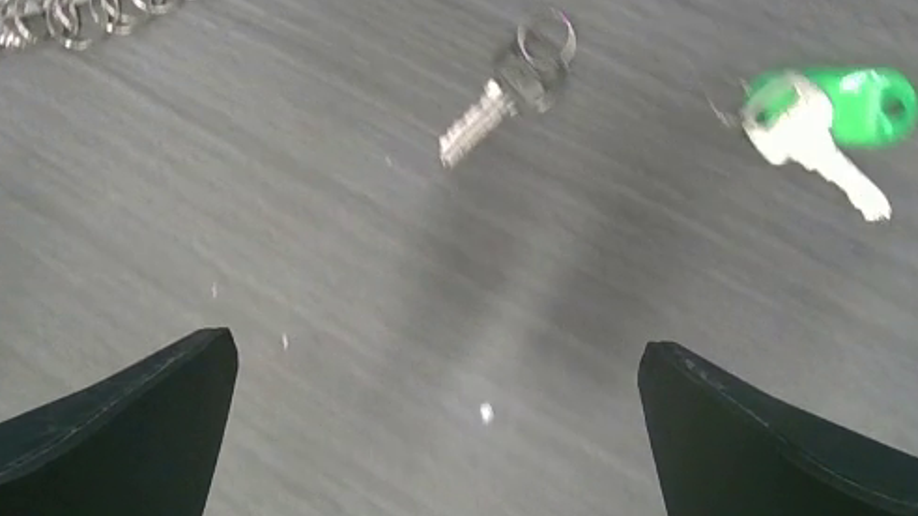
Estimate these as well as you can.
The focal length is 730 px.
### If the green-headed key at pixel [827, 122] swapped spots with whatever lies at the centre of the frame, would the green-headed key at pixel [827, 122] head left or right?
left

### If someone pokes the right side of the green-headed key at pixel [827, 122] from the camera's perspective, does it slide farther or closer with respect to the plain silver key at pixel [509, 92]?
closer

